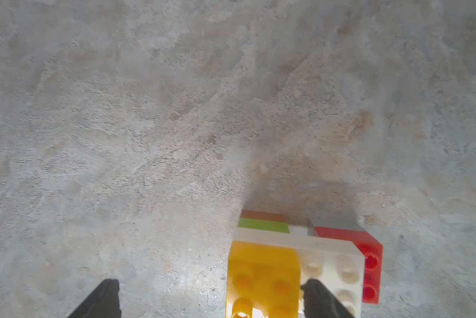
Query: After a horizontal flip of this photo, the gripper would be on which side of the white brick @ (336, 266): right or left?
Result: Right
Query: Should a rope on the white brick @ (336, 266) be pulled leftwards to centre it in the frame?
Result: Yes
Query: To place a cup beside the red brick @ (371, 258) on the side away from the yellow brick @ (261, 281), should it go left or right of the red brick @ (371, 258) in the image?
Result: Right
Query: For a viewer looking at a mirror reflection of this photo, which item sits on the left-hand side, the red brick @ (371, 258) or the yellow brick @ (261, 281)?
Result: The red brick
